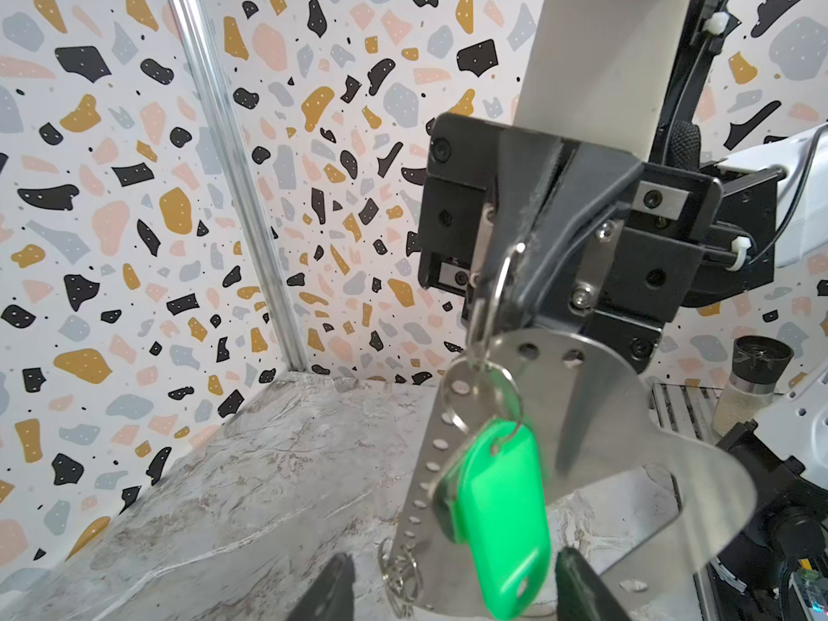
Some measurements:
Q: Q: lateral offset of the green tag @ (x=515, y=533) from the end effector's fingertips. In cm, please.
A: right 1.4
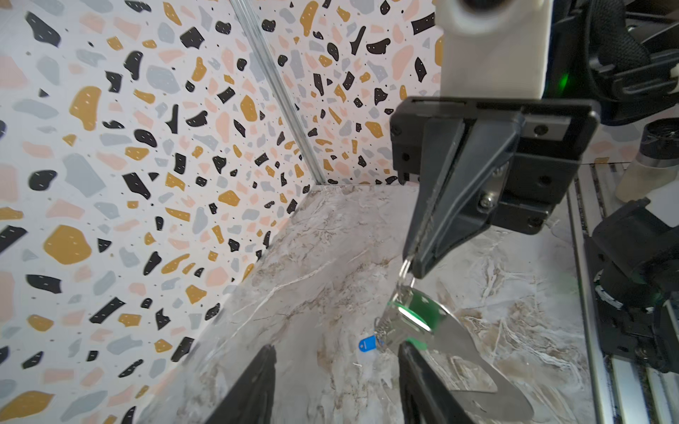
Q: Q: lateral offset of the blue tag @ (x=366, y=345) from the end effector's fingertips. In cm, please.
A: right 6.3
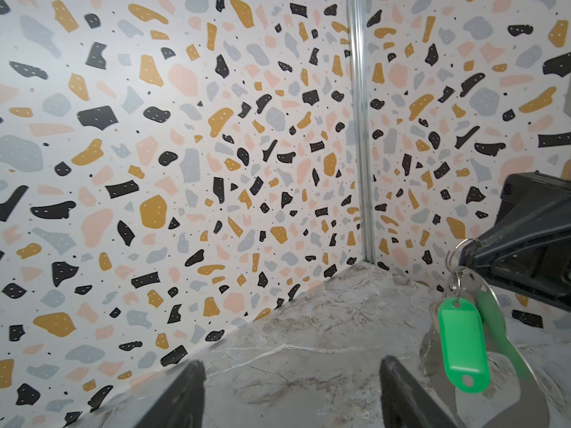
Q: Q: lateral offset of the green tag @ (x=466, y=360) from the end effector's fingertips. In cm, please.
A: right 9.3
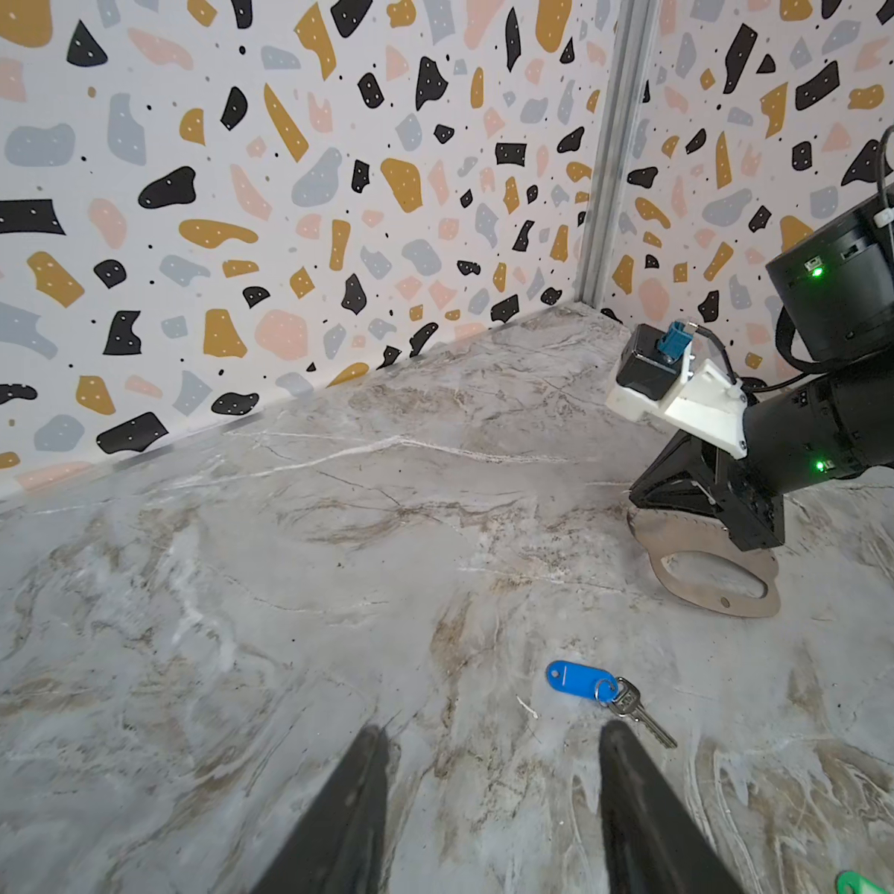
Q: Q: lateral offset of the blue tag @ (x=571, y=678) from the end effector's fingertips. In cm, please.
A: right 6.0
